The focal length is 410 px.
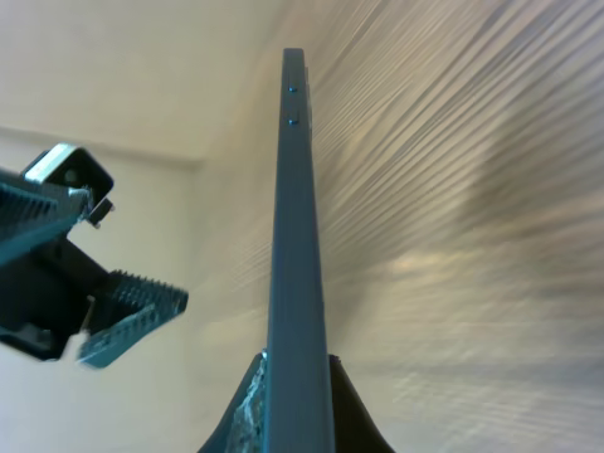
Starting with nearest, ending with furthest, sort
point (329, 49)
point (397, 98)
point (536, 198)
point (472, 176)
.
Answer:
point (536, 198), point (472, 176), point (397, 98), point (329, 49)

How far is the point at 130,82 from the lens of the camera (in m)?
0.664

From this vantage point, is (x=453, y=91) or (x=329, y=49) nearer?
(x=453, y=91)

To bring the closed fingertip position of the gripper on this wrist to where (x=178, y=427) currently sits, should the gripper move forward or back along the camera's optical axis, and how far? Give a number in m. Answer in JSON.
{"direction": "back", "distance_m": 0.022}

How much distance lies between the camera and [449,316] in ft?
0.803

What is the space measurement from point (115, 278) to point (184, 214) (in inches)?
27.93

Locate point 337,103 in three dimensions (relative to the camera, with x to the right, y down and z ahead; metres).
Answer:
(0.034, -0.117, 0.387)

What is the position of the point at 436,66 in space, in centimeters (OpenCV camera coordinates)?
(9.0, -10.8, 27.1)

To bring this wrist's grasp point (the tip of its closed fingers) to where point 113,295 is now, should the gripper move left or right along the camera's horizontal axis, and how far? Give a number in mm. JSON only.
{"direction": "left", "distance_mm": 130}

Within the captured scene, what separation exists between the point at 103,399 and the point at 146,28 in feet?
2.259

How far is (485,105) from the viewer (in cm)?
23.2

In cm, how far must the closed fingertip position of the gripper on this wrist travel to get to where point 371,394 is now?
23.8

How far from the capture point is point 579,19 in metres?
0.186

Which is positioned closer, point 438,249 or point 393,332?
point 438,249

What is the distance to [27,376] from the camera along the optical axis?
769 mm

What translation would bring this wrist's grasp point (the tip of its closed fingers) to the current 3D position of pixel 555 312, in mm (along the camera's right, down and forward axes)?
(117, 6, 93)

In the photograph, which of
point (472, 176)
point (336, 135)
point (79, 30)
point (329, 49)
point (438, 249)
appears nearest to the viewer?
point (472, 176)

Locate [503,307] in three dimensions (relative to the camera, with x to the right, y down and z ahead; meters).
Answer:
(0.106, 0.043, 0.212)

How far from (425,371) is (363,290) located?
8.6 cm

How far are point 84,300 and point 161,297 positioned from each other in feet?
0.183

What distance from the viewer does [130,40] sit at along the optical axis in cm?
58.1

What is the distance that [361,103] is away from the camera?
1.148 ft

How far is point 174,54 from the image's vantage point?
1.998 feet

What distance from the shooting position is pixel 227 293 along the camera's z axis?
67.8 centimetres

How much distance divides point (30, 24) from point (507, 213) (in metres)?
0.640

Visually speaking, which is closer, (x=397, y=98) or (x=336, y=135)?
(x=397, y=98)

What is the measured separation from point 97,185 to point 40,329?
106 mm
